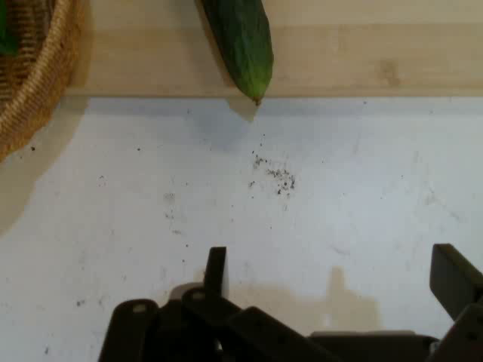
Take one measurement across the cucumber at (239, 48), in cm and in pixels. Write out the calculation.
Actual size ≈ 3.2 cm
Endpoints: (222, 55), (270, 38)
Apparent size = sqrt((270 - 222)^2 + (55 - 38)^2) = 51 px
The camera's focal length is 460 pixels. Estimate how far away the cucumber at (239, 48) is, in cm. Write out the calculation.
Distance from the camera = focal length * actual size / apparent size = 460 * 3.2 / 51 = 28.9 cm
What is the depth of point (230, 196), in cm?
32.6
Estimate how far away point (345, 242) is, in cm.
31.7
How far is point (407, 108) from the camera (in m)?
0.323
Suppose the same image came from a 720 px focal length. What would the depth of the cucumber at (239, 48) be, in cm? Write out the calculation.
Distance from the camera = focal length * actual size / apparent size = 720 * 3.2 / 51 = 45.2 cm
